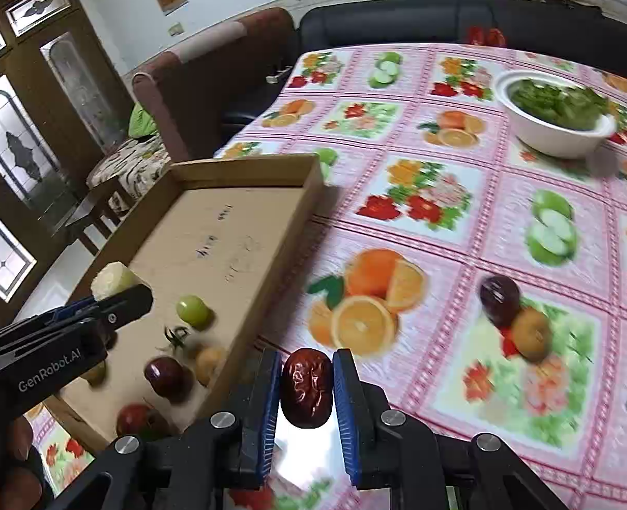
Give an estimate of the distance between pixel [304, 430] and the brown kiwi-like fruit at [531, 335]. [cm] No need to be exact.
14
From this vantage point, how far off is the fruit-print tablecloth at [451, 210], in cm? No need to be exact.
25
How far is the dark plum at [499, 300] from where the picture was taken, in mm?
166
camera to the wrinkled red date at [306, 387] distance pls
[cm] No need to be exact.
11
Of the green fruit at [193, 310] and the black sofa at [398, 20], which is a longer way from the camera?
black sofa
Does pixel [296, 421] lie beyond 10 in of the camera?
No
